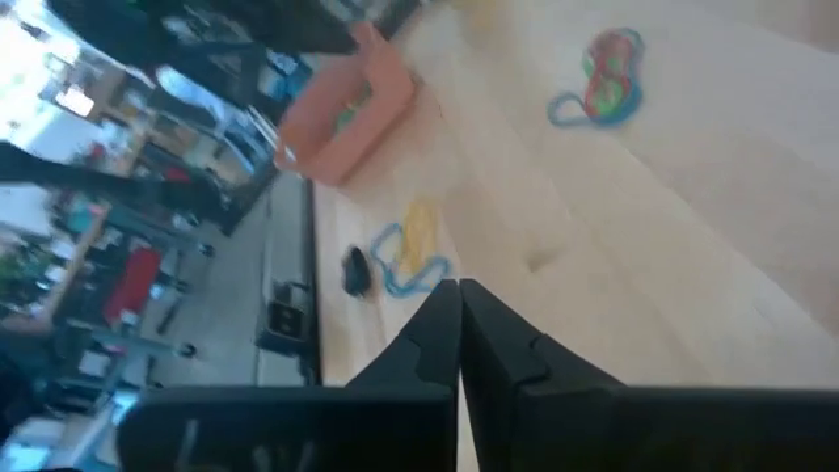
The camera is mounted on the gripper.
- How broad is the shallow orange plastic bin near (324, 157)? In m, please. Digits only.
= 0.192
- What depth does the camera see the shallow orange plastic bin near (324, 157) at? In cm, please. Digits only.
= 53.5
